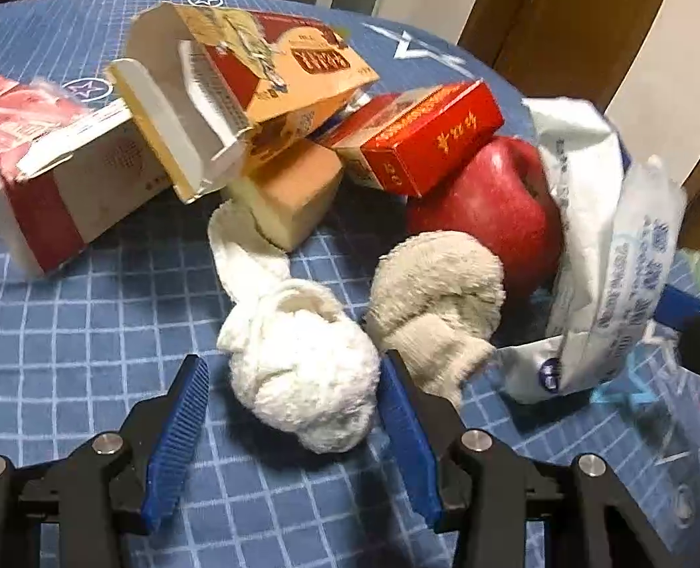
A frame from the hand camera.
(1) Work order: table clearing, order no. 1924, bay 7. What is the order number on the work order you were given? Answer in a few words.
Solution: Order no. 1924
(2) I want to know how far the spot at pixel (475, 103) is from the camera.
Solution: Estimated at 5.9 inches.
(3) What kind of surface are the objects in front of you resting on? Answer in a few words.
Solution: A blue tablecloth with white grid lines
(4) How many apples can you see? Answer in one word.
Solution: One
(5) Out of the torn red-and-white carton at pixel (50, 187) and the spot at pixel (565, 291), which one is the farther away?
Solution: The spot at pixel (565, 291), it's more distant.
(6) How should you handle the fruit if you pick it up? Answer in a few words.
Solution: Grip gently to avoid bruising it
